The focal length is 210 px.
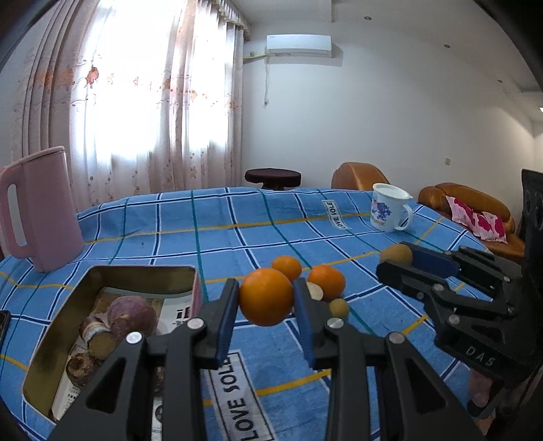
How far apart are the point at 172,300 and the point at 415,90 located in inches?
123.42

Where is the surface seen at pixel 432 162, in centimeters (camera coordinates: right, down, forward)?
(222.4, -92.7, 196.8)

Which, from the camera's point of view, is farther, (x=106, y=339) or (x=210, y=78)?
(x=210, y=78)

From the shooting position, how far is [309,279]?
0.777ft

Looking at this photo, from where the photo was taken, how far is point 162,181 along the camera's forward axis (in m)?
1.27

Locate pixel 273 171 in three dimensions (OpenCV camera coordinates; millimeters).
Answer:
(93, -674, 2254)

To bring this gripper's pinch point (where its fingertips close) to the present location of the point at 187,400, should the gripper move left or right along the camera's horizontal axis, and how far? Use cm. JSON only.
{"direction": "left", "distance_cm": 2.2}

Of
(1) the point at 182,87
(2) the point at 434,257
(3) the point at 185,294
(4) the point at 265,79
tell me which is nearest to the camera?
(2) the point at 434,257

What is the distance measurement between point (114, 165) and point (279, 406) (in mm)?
1295

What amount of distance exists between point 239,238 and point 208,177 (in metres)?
1.83

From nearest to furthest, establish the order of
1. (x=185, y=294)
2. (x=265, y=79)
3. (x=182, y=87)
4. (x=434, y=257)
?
(x=434, y=257) < (x=185, y=294) < (x=182, y=87) < (x=265, y=79)

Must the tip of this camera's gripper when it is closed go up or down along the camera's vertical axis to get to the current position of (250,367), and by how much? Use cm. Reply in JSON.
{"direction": "down", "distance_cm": 8.3}

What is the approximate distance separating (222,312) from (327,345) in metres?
0.05

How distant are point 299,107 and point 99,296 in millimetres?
2625

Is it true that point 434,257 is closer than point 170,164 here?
Yes

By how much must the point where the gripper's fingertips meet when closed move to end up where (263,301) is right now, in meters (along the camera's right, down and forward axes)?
(-0.001, 0.003, -0.023)

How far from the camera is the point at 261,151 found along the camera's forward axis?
2486 mm

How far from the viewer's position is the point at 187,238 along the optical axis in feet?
1.19

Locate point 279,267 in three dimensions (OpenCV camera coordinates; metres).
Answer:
(0.018, 0.045, 0.262)

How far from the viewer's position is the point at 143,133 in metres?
1.03

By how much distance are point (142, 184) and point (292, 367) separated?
1.32 metres

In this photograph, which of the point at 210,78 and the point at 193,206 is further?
the point at 210,78

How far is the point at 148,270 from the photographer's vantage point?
0.20 metres

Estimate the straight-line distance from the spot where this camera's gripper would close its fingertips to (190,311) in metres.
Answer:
0.07

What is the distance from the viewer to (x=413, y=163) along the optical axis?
2062mm

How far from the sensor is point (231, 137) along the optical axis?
2.16m

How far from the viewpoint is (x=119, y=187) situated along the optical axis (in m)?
0.97
